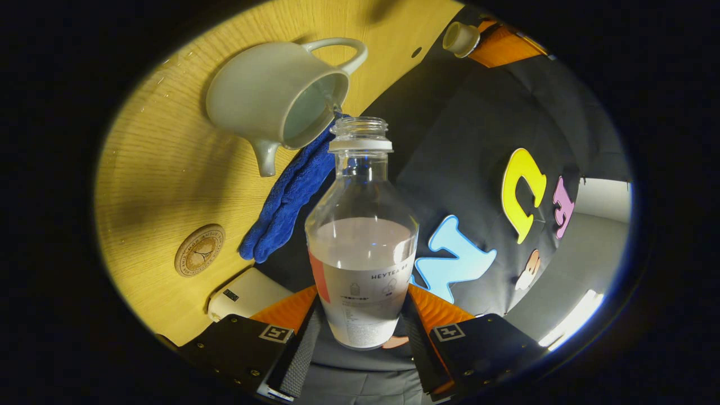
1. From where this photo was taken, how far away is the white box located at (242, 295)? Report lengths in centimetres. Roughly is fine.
25 cm
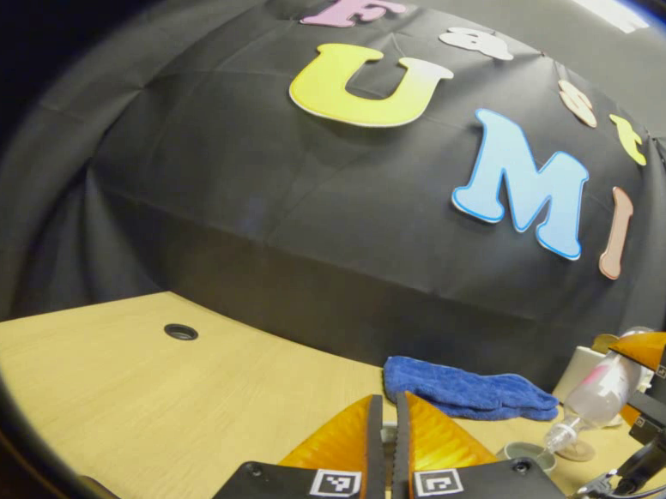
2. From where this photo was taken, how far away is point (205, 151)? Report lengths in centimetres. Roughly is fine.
53 cm
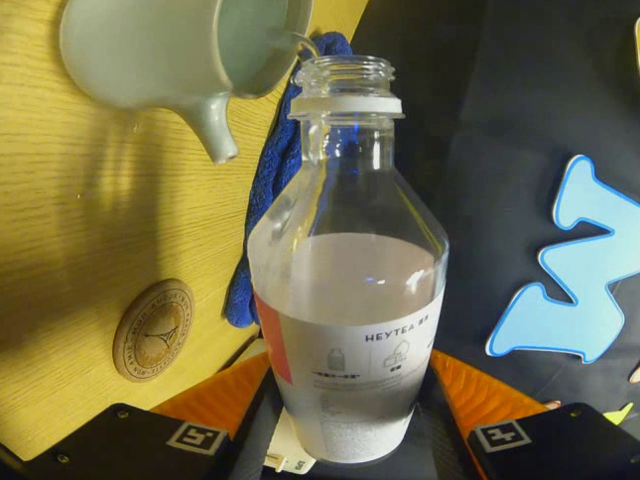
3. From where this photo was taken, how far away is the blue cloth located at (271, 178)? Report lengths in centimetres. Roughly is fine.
28 cm
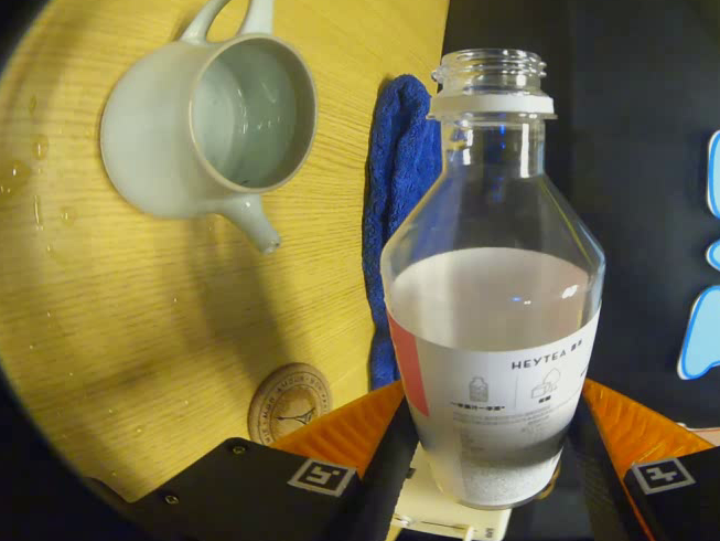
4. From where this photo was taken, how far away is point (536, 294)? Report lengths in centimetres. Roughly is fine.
7 cm
